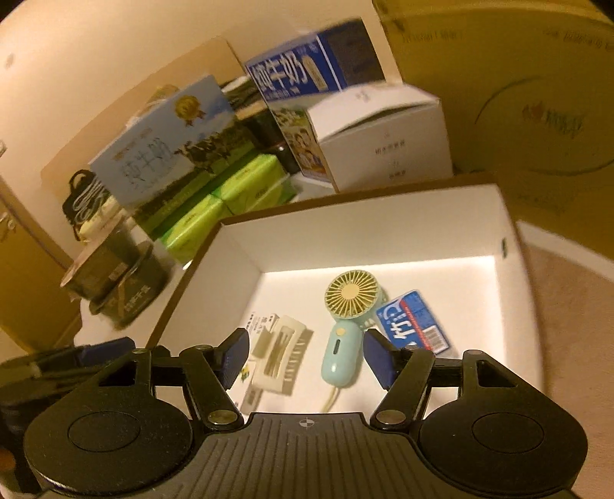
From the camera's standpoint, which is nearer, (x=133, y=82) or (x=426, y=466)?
(x=426, y=466)

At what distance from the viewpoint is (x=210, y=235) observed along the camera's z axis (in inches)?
14.14

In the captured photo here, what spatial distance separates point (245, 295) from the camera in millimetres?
406

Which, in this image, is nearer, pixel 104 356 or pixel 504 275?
pixel 104 356

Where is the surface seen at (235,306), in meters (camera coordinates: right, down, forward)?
(-0.097, 0.056, 0.388)

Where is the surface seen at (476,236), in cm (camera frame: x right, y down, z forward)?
(18.6, -3.2, 27.3)

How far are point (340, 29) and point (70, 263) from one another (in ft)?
5.72

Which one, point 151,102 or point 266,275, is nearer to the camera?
point 266,275

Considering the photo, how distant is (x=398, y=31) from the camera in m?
0.24

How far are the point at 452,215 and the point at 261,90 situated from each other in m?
0.41

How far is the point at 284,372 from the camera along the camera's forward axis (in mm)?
290

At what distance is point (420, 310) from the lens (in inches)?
10.24

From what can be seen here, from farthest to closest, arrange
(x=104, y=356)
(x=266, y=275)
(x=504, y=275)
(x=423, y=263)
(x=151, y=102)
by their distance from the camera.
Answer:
(x=151, y=102)
(x=266, y=275)
(x=423, y=263)
(x=504, y=275)
(x=104, y=356)

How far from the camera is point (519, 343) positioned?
169 millimetres

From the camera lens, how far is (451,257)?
12.19 inches

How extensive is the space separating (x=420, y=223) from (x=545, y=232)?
0.19 m

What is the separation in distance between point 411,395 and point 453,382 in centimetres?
2.5

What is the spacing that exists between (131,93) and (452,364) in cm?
171.0

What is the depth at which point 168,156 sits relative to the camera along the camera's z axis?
43.9 cm

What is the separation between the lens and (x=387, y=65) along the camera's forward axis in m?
0.34

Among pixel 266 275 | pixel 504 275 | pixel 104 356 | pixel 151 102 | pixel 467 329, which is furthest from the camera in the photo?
pixel 151 102

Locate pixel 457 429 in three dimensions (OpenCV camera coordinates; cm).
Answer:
(3.3, 3.6, 4.9)

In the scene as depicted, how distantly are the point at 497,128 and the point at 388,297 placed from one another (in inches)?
9.34
